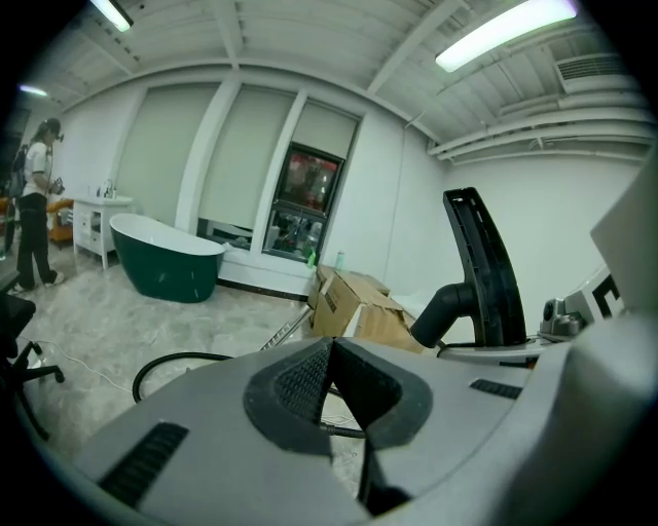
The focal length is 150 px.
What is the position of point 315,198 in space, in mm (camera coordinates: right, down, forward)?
(-221, -810, 1943)

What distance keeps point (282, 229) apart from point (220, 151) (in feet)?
4.137

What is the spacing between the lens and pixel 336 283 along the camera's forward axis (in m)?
1.092

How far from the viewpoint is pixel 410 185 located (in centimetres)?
188.3

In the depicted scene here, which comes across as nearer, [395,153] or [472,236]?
[472,236]

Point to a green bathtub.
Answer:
(166, 261)

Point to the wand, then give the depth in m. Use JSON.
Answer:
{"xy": [288, 332], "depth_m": 0.386}

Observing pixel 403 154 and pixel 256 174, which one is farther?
pixel 403 154

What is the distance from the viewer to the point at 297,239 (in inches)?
79.63

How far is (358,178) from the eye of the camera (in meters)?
1.704

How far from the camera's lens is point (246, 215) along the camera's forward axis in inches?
65.72

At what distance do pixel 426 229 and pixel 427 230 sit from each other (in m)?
0.028

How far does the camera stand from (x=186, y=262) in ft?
3.328

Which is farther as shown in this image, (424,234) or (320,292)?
(424,234)

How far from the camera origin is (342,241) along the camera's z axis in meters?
1.839

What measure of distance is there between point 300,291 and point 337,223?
3.083 feet

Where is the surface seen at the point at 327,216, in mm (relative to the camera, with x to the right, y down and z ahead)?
(-61, -588, 2008)

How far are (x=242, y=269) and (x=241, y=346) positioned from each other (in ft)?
3.091

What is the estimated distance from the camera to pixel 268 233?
191.7 cm
